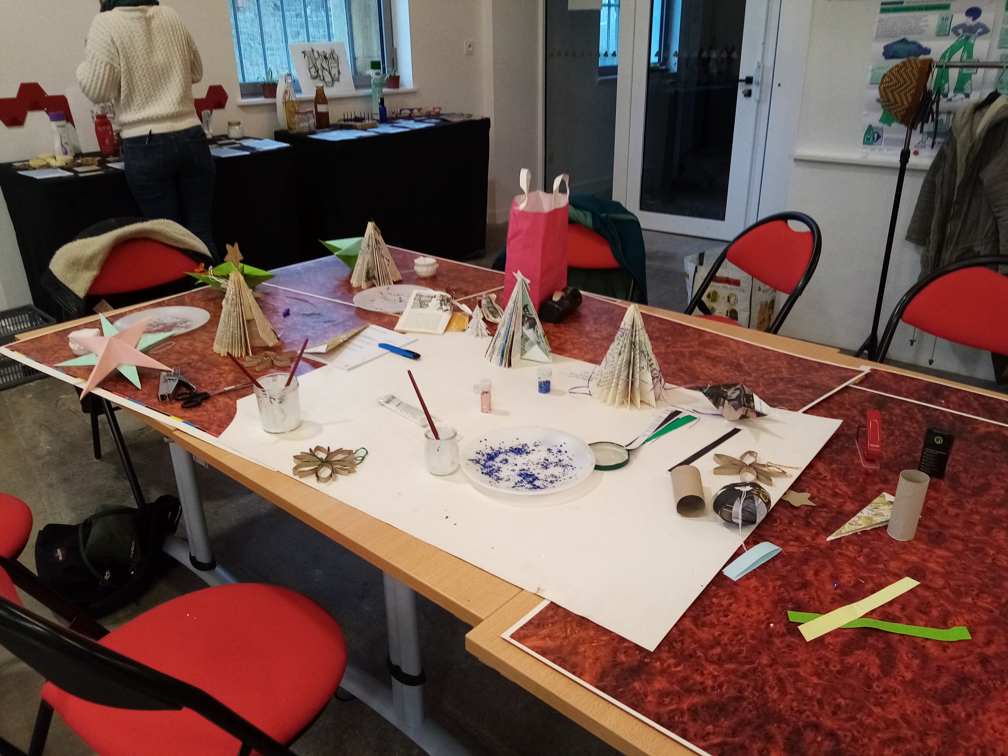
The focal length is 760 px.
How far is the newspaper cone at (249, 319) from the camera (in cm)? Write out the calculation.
Edge pixels: (237, 270), (237, 357)
True size ~ 20.9 cm
Size in pixels = 357 - 270 = 87 px
Distance from the camera = focal length * true size / size in pixels = 760 * 20.9 / 87 = 182.6 cm
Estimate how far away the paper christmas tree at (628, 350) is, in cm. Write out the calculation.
Edge pixels: (631, 303), (631, 407)
True size ~ 20.9 cm
Size in pixels = 407 - 303 = 104 px
Distance from the camera = focal length * true size / size in pixels = 760 * 20.9 / 104 = 152.7 cm
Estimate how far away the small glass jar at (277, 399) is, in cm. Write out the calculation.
Edge pixels: (278, 373), (278, 433)
True size ~ 11.8 cm
Size in pixels = 433 - 373 = 60 px
Distance from the camera = focal length * true size / size in pixels = 760 * 11.8 / 60 = 149.5 cm
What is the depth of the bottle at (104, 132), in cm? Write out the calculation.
Edge pixels: (101, 114), (108, 155)
True size ~ 22.3 cm
Size in pixels = sqrt((108 - 101)**2 + (155 - 114)**2) = 42 px
Distance from the camera = focal length * true size / size in pixels = 760 * 22.3 / 42 = 403.5 cm
